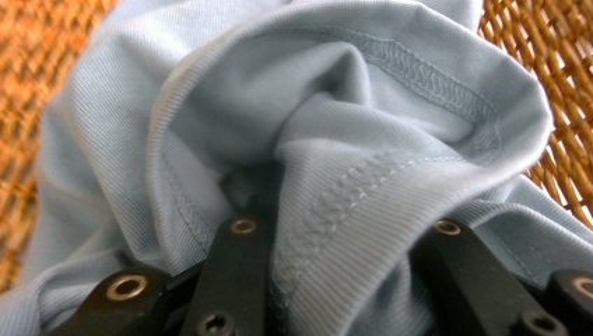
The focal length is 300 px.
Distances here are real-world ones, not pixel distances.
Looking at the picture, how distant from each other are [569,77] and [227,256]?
0.558 ft

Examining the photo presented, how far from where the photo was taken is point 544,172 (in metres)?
0.14

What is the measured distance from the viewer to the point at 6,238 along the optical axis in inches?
3.45

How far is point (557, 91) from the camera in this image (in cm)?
14.1

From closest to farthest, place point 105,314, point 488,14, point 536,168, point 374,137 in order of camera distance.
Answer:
point 105,314, point 374,137, point 536,168, point 488,14

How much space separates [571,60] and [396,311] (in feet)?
0.51

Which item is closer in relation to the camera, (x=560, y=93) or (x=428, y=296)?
(x=428, y=296)

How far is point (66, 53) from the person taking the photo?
0.13 meters

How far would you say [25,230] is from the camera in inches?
3.47

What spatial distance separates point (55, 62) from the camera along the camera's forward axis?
5.06 inches

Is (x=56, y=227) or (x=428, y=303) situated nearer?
(x=428, y=303)

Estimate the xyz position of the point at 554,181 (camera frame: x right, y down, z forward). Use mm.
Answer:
(114, 5, 134)

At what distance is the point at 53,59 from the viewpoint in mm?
129

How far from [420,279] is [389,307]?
11mm

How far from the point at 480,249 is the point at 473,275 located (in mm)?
10

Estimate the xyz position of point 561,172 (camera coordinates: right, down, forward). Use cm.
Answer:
(11.5, 0.2, 13.1)

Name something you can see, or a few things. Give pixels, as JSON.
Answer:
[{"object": "cloth", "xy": [350, 105]}]

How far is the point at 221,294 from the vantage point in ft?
0.18
